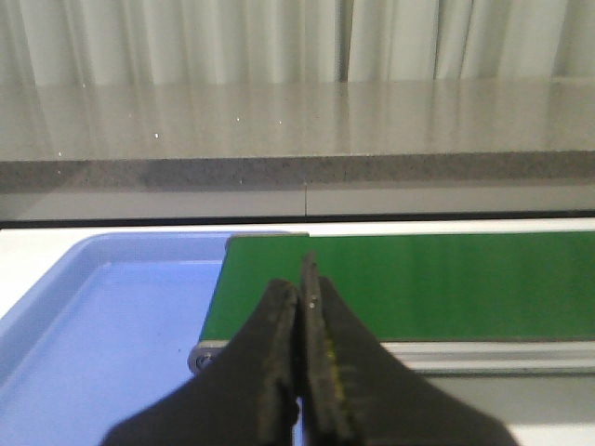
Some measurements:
At what distance from the camera does the surface at <379, 309> appear in inches?
13 in
What is the depth value of the surface at <54, 85> in inches?
42 in
How far away does the surface at <98, 72> sit from the point where this was shot in inches?
41 in
Next: the surface at <438, 352> or the surface at <434, 397>, which is closer to the camera?
The surface at <434, 397>
Work out how far the surface at <209, 293> is from the camera's viewpoint. Use inches.
18 in
